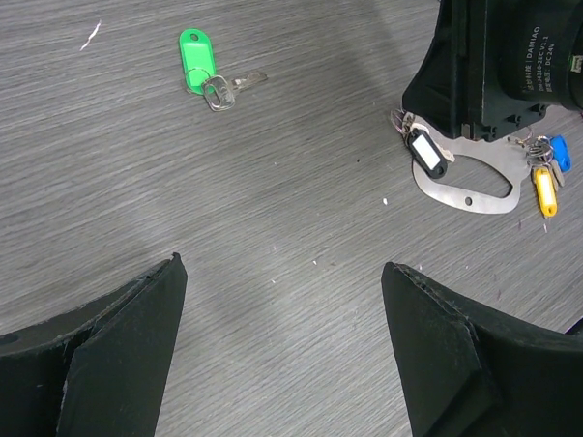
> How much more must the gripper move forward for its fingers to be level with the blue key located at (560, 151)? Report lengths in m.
approximately 0.218 meters
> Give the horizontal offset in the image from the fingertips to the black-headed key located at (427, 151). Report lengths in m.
right: 0.118 meters
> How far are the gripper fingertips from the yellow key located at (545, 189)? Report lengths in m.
approximately 0.336 meters
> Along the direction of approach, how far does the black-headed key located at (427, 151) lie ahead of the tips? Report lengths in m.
approximately 0.173 meters
